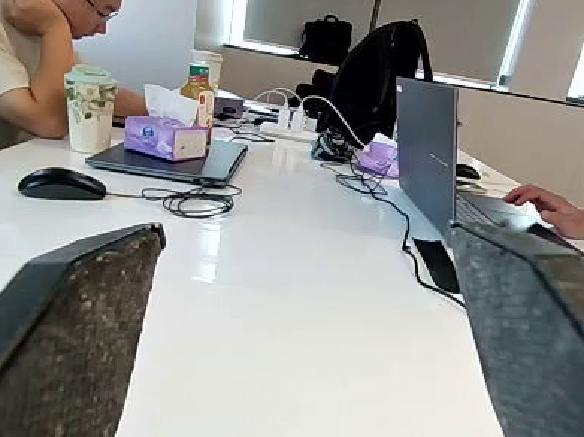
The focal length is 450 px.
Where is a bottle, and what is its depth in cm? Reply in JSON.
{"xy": [197, 87], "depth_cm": 91.6}
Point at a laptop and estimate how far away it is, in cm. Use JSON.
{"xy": [211, 172], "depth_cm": 79.9}
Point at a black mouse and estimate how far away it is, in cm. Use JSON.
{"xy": [61, 184], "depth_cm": 61.7}
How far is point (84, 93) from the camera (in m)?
0.813
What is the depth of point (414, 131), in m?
0.831
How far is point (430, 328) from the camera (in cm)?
46.9
